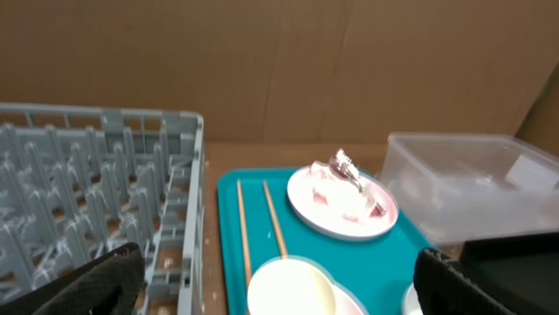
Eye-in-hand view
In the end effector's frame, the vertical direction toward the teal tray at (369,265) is down.
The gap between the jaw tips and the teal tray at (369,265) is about 33.6 cm.
